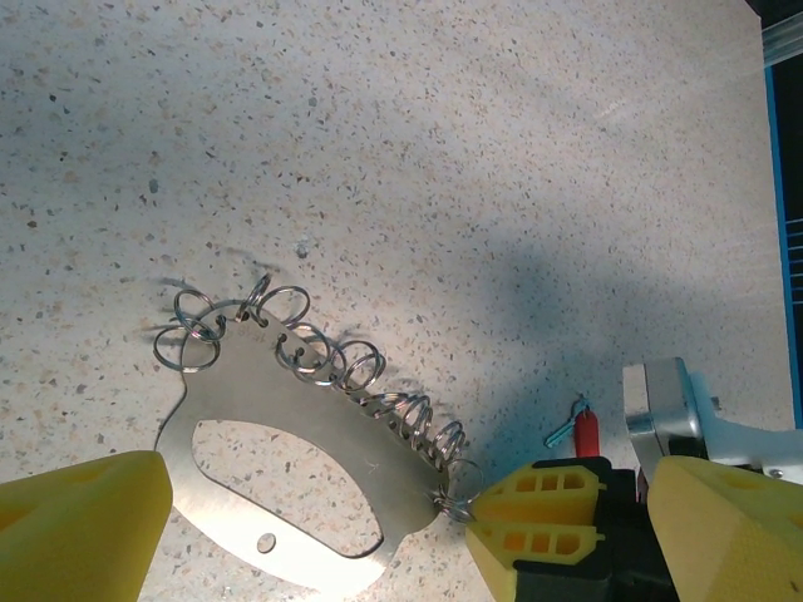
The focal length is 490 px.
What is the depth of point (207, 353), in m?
0.191
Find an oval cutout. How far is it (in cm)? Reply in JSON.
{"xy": [271, 467], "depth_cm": 20.2}
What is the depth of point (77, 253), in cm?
16.8
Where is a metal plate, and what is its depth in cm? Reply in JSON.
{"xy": [246, 388], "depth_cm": 19.8}
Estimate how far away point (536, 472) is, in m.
0.246
